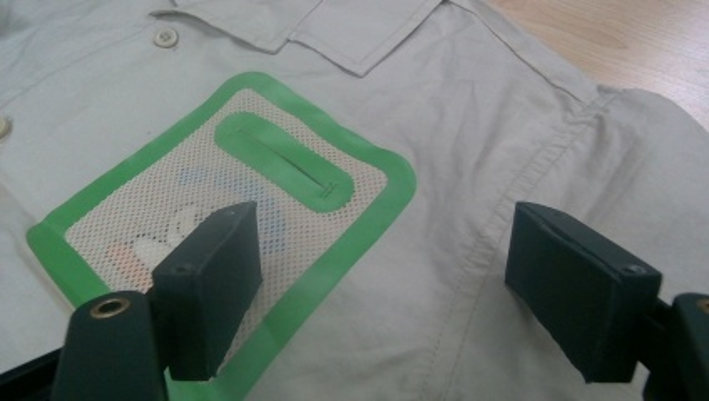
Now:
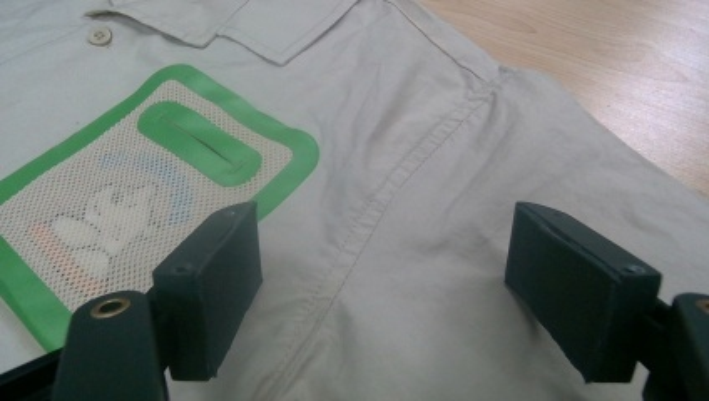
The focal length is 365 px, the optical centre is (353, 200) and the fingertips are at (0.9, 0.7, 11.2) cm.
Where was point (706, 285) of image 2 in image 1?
out of view
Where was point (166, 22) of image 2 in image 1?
[235, 24]
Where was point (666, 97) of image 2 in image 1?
out of view
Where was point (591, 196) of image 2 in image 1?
out of view
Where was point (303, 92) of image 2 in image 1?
[389, 108]
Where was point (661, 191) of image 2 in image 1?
out of view
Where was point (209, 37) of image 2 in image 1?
[281, 42]
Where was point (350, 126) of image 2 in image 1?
[449, 151]
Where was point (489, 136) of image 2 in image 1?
[602, 163]
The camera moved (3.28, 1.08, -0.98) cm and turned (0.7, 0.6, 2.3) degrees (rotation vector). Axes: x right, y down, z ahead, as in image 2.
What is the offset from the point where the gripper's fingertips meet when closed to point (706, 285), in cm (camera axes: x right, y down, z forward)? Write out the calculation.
In image 1: out of view, so can't triangulate
Depth by eye ≈ 10.7 cm
Right of the camera = (x − centre x) × depth / focal length = (706 − 353) × 10.7 / 365 = 10.3 cm
Down from the camera = (y − centre y) × depth / focal length = (285 − 200) × 10.7 / 365 = 2.5 cm
From the fingertips = (right, down, depth) − fingertips = (10.3, 2.5, 10.7) − (0.9, 0.7, 11.2) = (9.4, 1.8, -0.5) cm
Between the fingers? no
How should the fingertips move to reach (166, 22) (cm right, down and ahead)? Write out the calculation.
In image 1: (235, 24)
Lens distortion: small
Corrected for the turn = (235, 24) rotated by (-0.7, -0.6, -2.3) degrees = (225, 34)
Disparity in x = 225 − 166 = 59 px
Pixels from centre = 225 − 353 = -128 px
Depth = (focal length × move right − pixels from centre × move ahead) / disparity = (365 × 3.28 − (-128) × (-0.98)) / 59 = (1197.2 − 125.44) / 59 = 1071.76 / 59 = 18.2 cm
Right of the camera = (x − centre x) × depth / focal length = (166 − 353) × 18.2 / 365 = -9.3 cm
Down from the camera = (y − centre y) × depth / focal length = (22 − 200) × 18.2 / 365 = -8.9 cm
From the fingertips = (right, down, depth) − fingertips = (-9.3, -8.9, 18.2) − (0.9, 0.7, 11.2) = (-10.2, -9.6, 7.0) cm
Between the fingers? no
